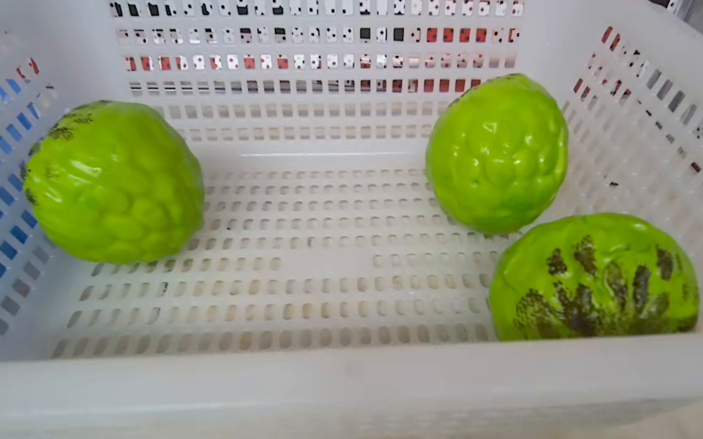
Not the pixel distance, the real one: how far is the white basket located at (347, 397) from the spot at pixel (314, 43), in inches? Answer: 9.9
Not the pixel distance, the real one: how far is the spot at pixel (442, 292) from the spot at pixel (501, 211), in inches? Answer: 1.9
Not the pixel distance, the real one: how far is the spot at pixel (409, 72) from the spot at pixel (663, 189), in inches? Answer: 6.6
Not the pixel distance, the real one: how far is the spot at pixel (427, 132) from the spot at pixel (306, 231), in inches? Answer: 4.5
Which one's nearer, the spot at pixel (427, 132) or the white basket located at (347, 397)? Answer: white basket located at (347, 397)
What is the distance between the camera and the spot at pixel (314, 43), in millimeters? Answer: 297
